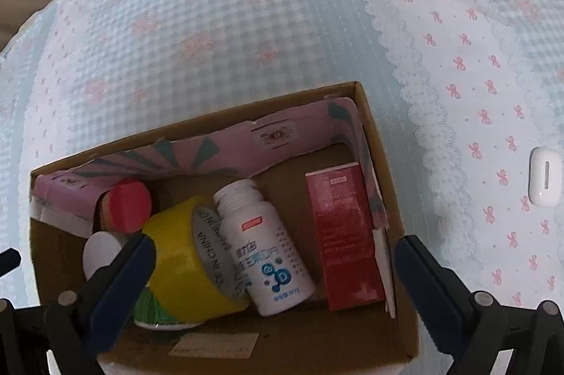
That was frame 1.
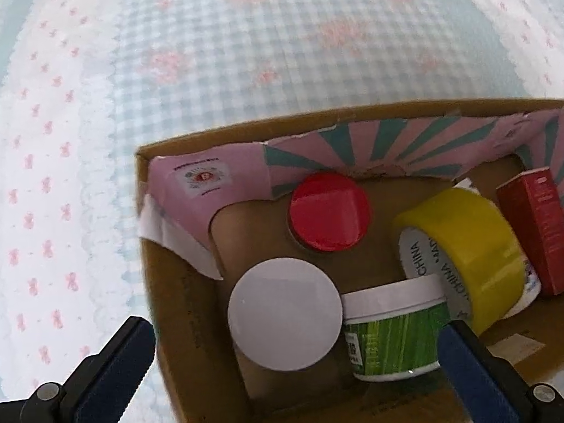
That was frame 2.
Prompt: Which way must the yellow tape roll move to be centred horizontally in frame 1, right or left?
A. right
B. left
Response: A

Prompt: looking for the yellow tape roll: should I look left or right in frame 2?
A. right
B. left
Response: A

